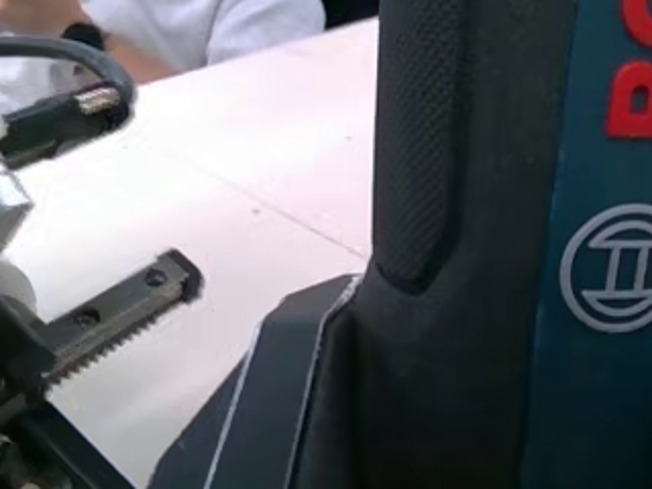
The spot at pixel (516,155) has a depth from the camera of 63 millimeters.
The spot at pixel (589,64) has a depth from the camera of 60 millimeters.
The spot at pixel (650,170) has a depth from the camera of 62 millimeters.
